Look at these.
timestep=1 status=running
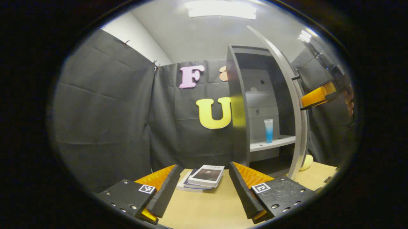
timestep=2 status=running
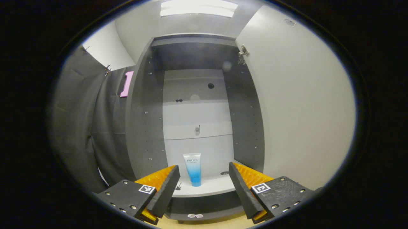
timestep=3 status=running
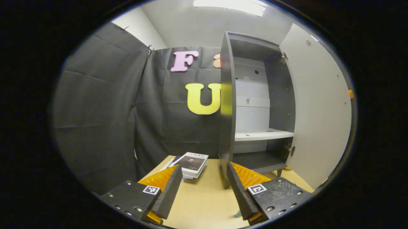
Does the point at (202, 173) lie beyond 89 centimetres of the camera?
Nope.

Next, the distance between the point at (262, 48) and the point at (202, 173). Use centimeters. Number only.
106.5

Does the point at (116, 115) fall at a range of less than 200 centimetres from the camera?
Yep.

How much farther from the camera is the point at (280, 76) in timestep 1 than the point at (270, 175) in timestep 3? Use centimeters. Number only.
9.8

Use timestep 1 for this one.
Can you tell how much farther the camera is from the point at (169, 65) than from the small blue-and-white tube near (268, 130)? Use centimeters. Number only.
70.5

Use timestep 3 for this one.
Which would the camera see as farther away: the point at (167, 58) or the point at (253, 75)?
point at (167, 58)

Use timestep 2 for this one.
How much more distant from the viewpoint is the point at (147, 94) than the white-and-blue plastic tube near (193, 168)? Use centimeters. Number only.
4.4

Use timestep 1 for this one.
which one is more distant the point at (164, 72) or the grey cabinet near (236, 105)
point at (164, 72)

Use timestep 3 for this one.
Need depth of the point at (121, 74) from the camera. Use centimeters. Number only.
61.2

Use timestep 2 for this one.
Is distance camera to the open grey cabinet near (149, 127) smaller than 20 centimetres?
Nope.

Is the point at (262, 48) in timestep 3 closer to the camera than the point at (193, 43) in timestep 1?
Yep.

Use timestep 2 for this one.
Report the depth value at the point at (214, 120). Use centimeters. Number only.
52.4

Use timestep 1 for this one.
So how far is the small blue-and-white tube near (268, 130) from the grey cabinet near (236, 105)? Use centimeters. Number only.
24.7

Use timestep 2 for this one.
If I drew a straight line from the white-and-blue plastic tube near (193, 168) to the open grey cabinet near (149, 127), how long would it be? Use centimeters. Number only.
21.4

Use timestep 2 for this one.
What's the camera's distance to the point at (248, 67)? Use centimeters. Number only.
30.7

